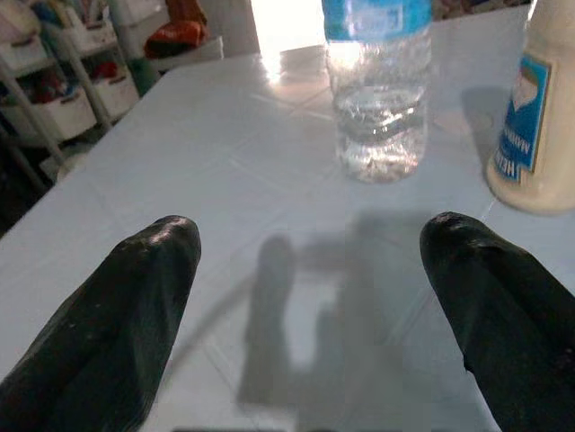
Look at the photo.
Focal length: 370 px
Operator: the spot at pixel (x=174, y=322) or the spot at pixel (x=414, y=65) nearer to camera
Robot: The spot at pixel (x=174, y=322).
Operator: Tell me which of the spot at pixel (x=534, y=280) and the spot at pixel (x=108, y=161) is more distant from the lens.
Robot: The spot at pixel (x=108, y=161).
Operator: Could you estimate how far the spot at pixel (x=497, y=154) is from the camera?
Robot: 21.2 cm.
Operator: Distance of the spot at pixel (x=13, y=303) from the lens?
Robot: 22.6 cm.
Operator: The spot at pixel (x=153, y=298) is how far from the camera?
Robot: 7.2 cm.
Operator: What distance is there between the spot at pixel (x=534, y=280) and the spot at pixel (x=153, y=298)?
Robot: 7.1 cm.
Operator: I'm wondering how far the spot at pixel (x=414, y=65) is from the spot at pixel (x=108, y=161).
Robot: 31.3 cm.
